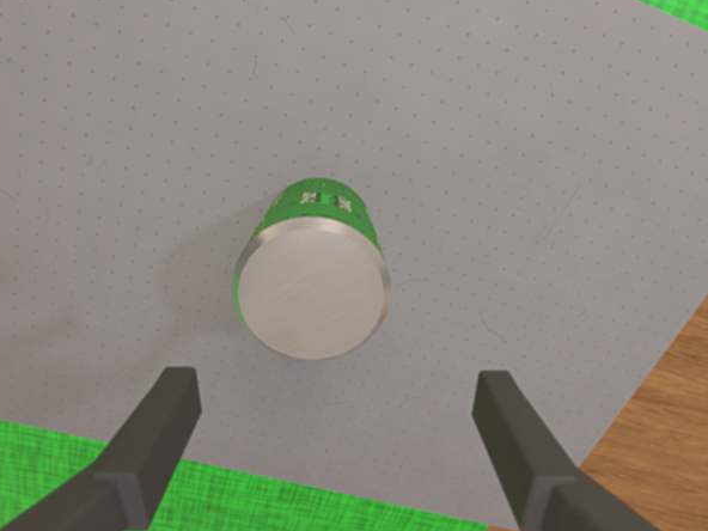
Distance from the can at pixel (x=312, y=274) to pixel (x=215, y=514)?
=> 0.344 meters
Can you estimate how far pixel (x=664, y=189) is from pixel (x=523, y=206)?
=> 0.099 meters
What's the z-distance of pixel (x=696, y=502) from the camera?
=> 1.768 meters
How far from pixel (x=278, y=526) is pixel (x=295, y=295)?
=> 0.337 meters
Looking at this photo, what's the depth of the can at pixel (x=312, y=274)?
=> 0.174 meters
Okay, pixel (x=295, y=295) versus pixel (x=523, y=206): which one's closer to the camera?
=> pixel (x=295, y=295)
